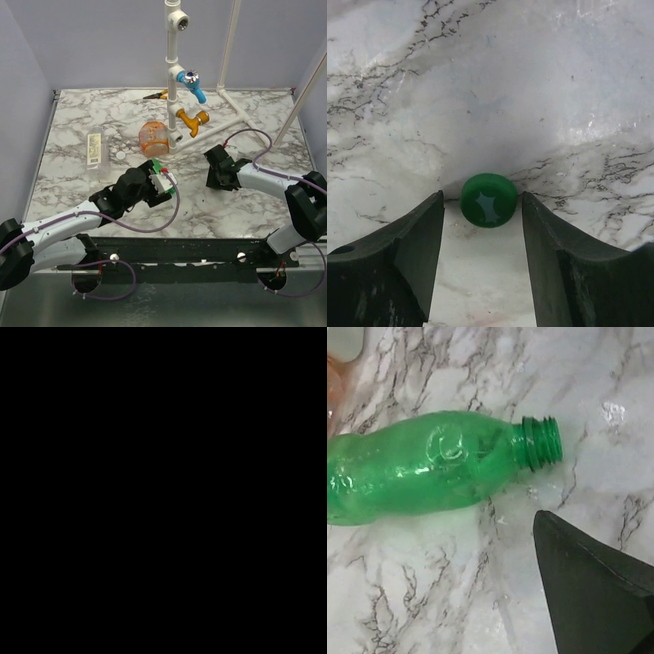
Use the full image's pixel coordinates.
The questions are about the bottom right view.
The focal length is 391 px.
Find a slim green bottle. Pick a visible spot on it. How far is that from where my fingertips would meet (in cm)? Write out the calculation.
Where the fingertips would meet: pixel (424, 520), depth ≈ 14.9 cm
Slim green bottle: pixel (429, 461), depth ≈ 21.6 cm
Forward = object depth − fingertip depth = 21.6 − 14.9 = 6.7 cm
Right of the fingertips ≈ 0.0 cm
Down from the fingertips ≈ -2.4 cm
Total distance = √(forward² + right² + down²) = √(6.7² + 0.0² + (-2.4)²) = 7.1 cm
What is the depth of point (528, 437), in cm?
21.1
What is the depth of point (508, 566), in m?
0.245
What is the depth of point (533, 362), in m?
0.258
